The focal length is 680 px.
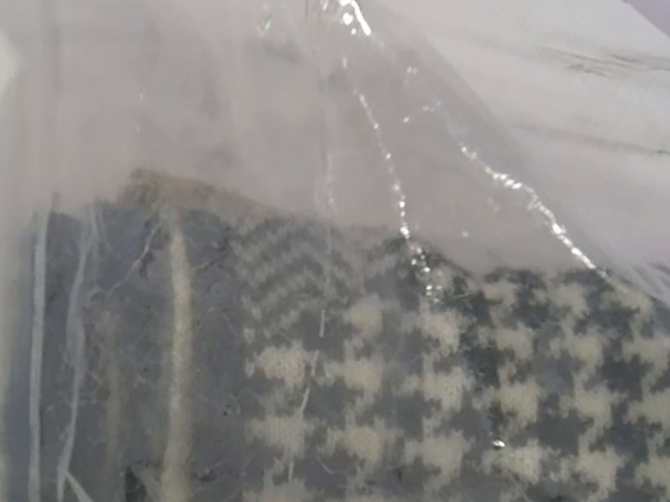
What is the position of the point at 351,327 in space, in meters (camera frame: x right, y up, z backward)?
(0.004, -0.024, -0.226)

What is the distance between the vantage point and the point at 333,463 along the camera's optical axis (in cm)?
20.7

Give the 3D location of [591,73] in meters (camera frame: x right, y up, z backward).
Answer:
(0.158, 0.100, -0.516)

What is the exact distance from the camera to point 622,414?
0.864ft

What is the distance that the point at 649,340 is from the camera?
0.919 feet

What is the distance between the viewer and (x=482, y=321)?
0.823 ft

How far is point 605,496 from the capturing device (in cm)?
25.1

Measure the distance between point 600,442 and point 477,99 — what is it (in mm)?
260

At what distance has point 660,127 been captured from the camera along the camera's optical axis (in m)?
0.520

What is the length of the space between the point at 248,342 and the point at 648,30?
1.437ft

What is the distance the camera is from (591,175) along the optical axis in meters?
0.482

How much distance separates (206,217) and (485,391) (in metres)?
0.109

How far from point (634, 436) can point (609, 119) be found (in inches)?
11.33

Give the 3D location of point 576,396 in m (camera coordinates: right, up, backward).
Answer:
(0.082, -0.050, -0.258)

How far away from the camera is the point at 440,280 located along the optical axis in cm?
24.8

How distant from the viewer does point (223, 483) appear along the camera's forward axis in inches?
7.54
